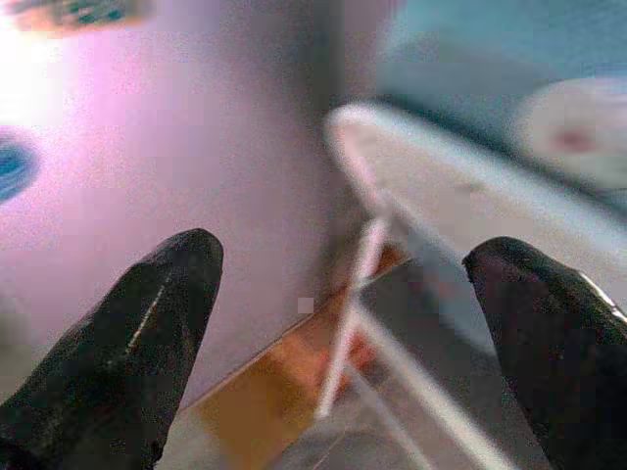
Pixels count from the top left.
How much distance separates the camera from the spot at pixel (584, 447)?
6.4 cm
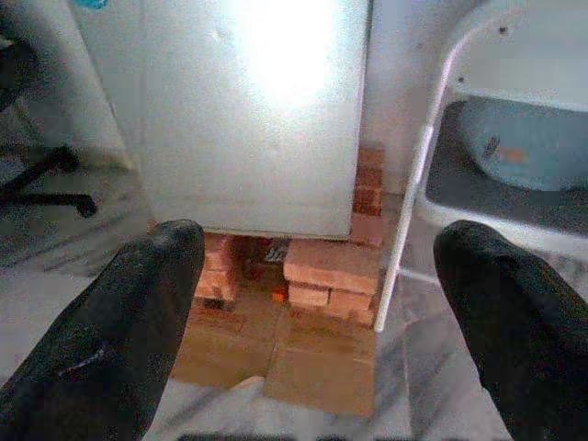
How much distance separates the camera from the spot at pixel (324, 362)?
85.4 cm
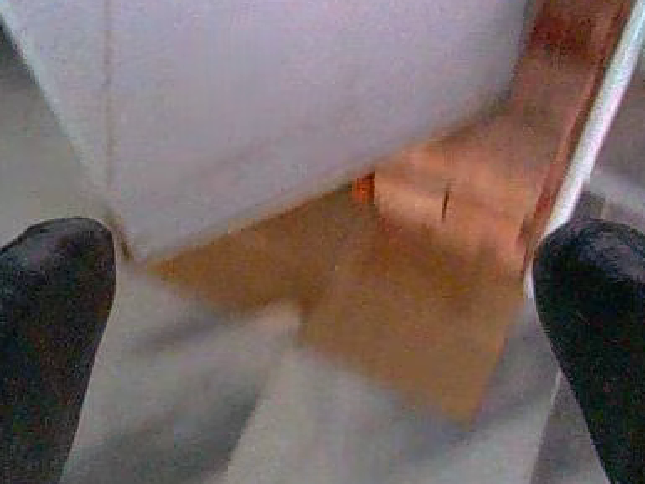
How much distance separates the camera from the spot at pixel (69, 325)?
8.1 cm
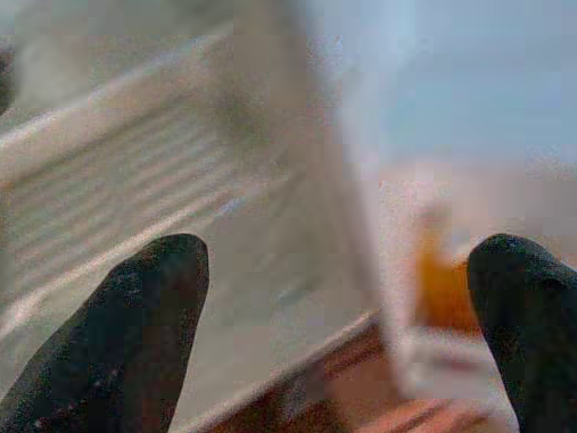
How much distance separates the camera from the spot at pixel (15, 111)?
40.3 cm
